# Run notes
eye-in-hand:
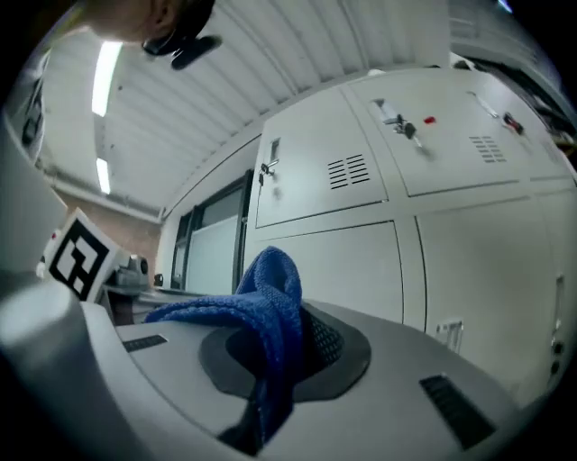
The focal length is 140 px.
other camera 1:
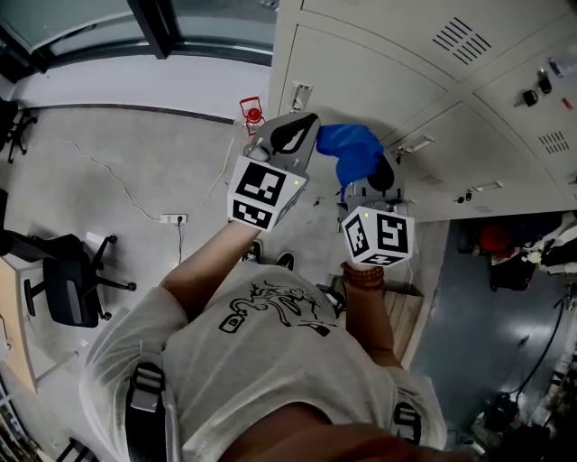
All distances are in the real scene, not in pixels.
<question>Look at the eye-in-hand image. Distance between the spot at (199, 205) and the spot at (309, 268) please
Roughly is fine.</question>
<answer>about 3.0 m</answer>
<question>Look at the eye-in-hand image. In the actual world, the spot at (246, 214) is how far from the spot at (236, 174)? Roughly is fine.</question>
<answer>about 0.7 m</answer>
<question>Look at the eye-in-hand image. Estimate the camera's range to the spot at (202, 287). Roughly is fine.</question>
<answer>about 1.8 m</answer>
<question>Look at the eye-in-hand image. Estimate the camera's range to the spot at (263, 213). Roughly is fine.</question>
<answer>about 0.3 m</answer>
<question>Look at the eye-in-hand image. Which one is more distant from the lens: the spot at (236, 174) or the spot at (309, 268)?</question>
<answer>the spot at (236, 174)</answer>
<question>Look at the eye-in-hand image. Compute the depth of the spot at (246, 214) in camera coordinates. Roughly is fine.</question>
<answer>about 1.5 m</answer>
